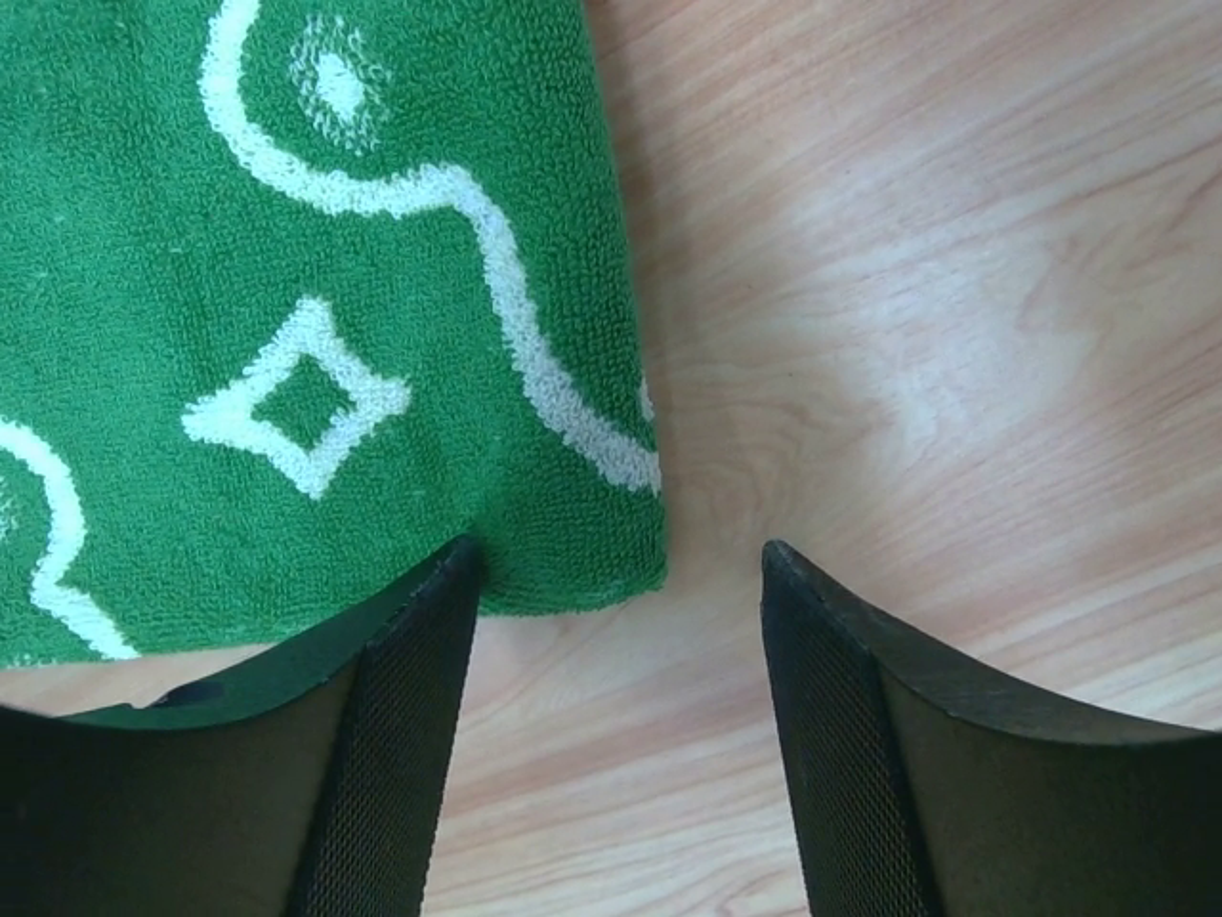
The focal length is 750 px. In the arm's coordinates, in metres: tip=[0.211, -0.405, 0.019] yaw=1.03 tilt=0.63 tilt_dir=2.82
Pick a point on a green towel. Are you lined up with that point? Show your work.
Green towel: pixel (319, 325)
Going straight down, the gripper lands at: (618, 566)
Error right in the image ≈ -0.055 m
Error up in the image ≈ 0.047 m
Image right, in the arm's axes = (cos(yaw), sin(yaw)) = (cos(1.03), sin(1.03)) = (0.515, 0.857)
Image up, in the arm's axes = (-sin(yaw), cos(yaw)) = (-0.857, 0.515)
Move = error right · image right + error up · image up = -0.055 · (0.515, 0.857) + 0.047 · (-0.857, 0.515) = (-0.069, -0.023) m
Goal = tip + move = (0.211, -0.405) + (-0.069, -0.023) = (0.142, -0.428) m
Length of the move = √((-0.069)² + (-0.023)²) = 0.073 m
Lined up (within 0.02 m)? 0.073 ≥ 0.02, so no
